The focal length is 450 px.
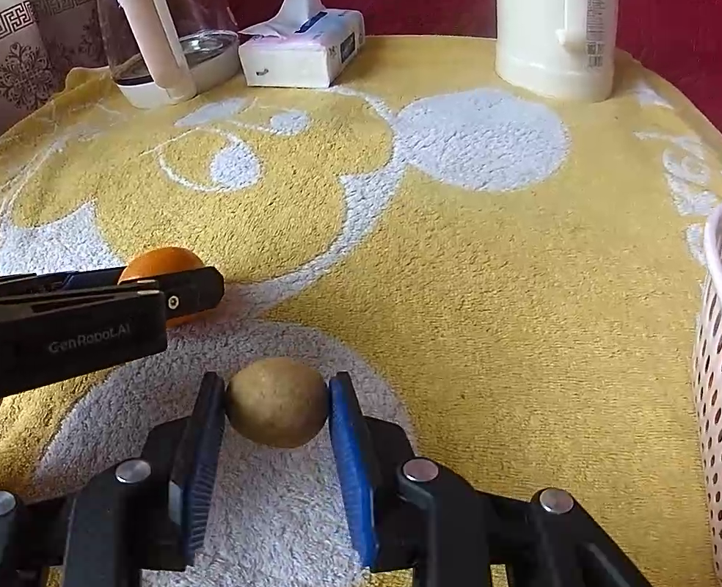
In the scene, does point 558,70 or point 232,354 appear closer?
point 232,354

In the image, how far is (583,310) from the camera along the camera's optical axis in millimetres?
195

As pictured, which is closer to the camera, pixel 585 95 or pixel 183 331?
pixel 183 331

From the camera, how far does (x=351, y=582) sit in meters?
0.124

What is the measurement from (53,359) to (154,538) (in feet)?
0.204

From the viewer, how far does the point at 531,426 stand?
6.28 inches

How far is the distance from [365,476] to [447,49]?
1.552 ft

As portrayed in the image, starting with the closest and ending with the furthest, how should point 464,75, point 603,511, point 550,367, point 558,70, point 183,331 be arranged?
point 603,511 → point 550,367 → point 183,331 → point 558,70 → point 464,75

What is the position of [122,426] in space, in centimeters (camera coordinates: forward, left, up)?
(16.5, 9.8, -5.8)

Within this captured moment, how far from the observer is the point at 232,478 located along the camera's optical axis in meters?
0.151

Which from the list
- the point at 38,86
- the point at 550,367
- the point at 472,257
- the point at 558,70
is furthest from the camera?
the point at 38,86

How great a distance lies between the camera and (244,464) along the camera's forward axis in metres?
0.155

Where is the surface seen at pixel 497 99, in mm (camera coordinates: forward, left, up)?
(346, -121, 159)

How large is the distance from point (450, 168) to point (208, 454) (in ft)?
0.783

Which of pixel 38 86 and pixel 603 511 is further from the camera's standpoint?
pixel 38 86

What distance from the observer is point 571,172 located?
270mm

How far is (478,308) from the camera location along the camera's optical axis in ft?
0.660

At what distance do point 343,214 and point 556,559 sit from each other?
217mm

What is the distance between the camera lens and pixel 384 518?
0.074 metres

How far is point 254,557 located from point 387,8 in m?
0.927

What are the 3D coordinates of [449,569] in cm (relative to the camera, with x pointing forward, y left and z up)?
(5.8, -1.5, -4.1)

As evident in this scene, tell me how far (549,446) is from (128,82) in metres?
0.486

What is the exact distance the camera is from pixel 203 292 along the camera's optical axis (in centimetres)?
18.3
